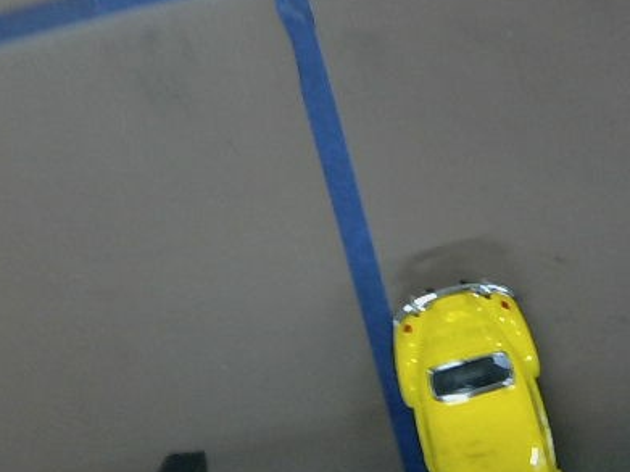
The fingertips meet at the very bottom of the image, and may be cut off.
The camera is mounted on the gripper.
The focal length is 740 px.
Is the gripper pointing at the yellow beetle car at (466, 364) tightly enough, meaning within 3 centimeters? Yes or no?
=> yes
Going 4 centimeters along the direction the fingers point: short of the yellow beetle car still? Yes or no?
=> yes
